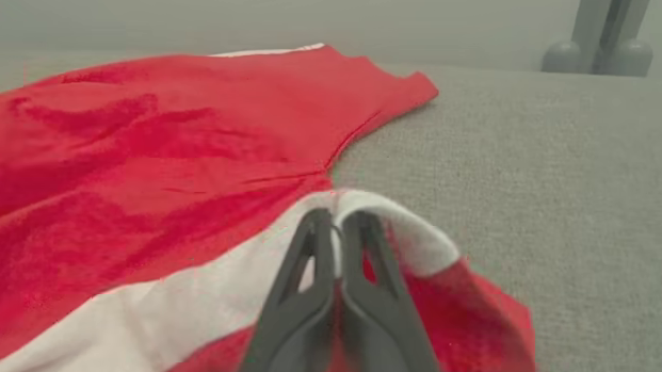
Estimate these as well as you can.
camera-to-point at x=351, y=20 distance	24 in
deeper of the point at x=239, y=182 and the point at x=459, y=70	The point at x=459, y=70
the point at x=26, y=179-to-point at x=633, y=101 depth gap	3 in
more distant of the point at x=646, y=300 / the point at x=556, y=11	The point at x=556, y=11
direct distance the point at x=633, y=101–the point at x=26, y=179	12 in
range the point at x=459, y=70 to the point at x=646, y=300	7 in
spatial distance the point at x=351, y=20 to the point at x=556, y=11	9 in
